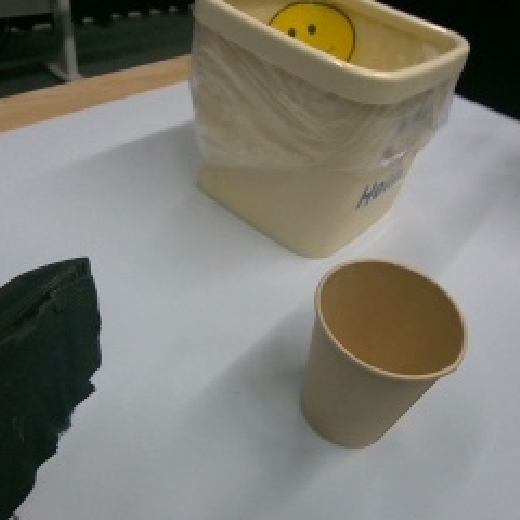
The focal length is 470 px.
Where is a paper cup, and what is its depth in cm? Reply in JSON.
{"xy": [382, 349], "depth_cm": 27.4}
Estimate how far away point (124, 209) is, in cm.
36.6
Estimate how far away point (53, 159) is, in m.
0.398
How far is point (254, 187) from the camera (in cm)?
34.9
